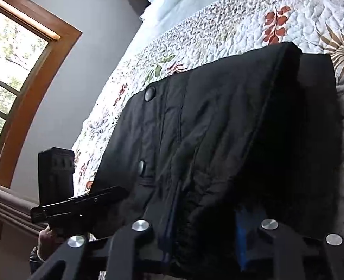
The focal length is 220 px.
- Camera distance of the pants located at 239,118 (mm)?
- That's 142 mm.
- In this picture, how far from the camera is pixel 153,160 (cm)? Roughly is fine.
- Looks like 23 cm.
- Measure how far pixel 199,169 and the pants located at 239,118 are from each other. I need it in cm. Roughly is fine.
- roughly 5 cm
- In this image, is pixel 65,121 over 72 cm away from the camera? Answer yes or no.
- Yes.
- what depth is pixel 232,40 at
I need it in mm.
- 375 mm.
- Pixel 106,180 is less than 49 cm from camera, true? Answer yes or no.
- Yes.
